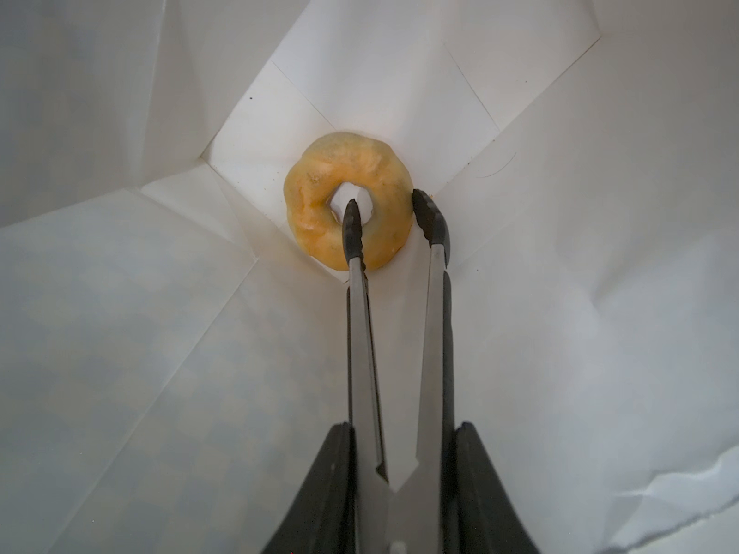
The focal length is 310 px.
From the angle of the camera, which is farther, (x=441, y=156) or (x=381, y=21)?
(x=441, y=156)

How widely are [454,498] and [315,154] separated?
0.180m

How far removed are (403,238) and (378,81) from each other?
0.095m

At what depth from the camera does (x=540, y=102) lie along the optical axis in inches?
7.25

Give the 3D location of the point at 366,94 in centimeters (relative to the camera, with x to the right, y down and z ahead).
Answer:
(-0.1, -11.1, 20.0)

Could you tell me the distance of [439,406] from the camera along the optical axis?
8.7 centimetres

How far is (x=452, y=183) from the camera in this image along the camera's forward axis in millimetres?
216

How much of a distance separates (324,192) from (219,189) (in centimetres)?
7.2

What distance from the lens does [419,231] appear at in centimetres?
20.5

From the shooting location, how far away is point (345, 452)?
0.273ft

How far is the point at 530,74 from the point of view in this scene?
0.185 metres

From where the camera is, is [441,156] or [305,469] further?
[441,156]

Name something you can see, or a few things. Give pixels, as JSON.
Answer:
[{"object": "paper bag", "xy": [625, 240]}, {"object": "ring doughnut", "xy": [310, 192]}]

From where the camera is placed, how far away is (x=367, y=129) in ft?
0.687

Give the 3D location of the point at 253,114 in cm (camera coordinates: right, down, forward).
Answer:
(-7.4, -9.9, 20.8)

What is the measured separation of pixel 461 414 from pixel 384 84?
0.189m

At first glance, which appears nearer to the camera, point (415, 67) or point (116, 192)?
point (116, 192)

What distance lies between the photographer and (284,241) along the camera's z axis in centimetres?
23.5
